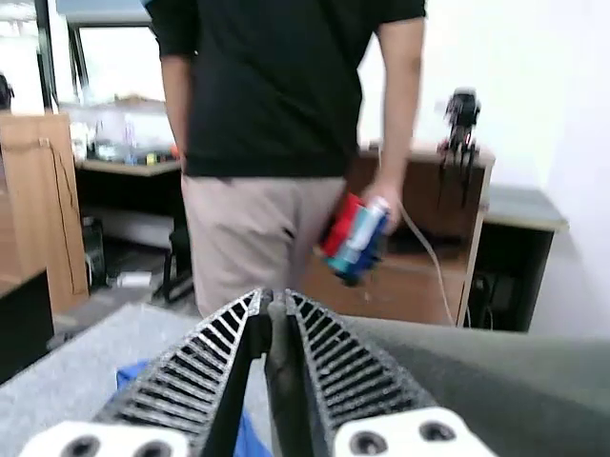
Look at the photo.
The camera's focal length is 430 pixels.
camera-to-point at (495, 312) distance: 5.3ft
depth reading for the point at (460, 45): 6.0ft
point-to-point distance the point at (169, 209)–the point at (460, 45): 5.5ft
